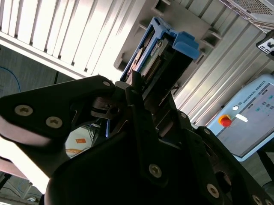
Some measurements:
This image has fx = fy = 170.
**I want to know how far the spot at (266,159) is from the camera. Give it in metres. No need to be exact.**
1.01 m

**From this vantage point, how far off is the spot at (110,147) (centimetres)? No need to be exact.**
8 cm

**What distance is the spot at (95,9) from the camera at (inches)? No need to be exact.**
16 in

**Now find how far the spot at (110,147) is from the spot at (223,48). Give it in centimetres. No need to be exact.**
48 cm

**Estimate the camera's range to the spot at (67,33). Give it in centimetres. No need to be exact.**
44 cm

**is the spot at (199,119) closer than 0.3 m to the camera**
No

